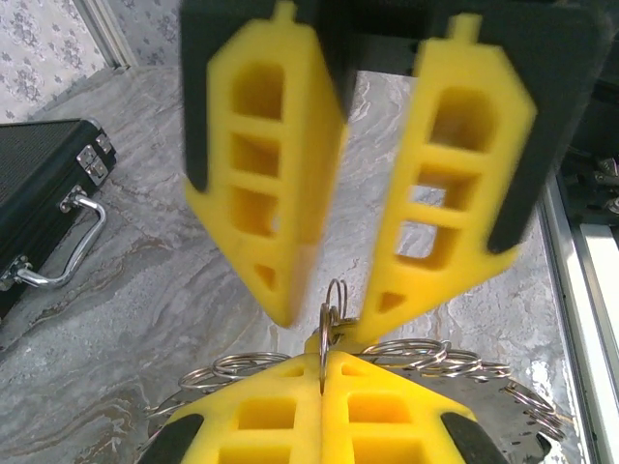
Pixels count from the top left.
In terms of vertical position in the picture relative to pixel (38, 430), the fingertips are further up.
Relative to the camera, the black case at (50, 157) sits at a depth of 0.382 m.
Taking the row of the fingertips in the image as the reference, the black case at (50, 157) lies above it.
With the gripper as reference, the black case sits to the left.
